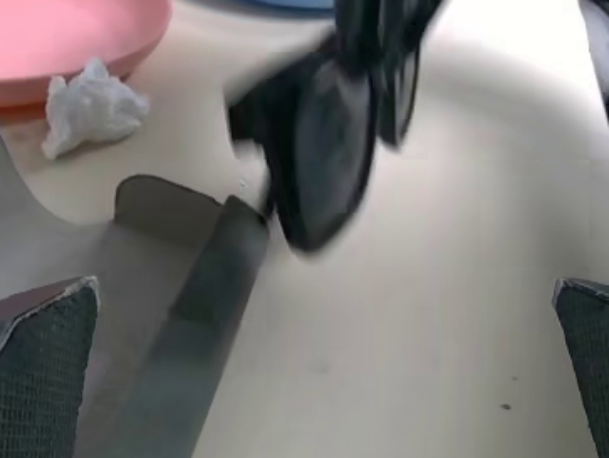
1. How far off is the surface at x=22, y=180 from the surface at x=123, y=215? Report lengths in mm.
49 millimeters
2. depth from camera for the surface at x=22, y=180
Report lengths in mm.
260 millimeters
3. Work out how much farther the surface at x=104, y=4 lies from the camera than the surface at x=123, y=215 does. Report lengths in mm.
139 millimeters
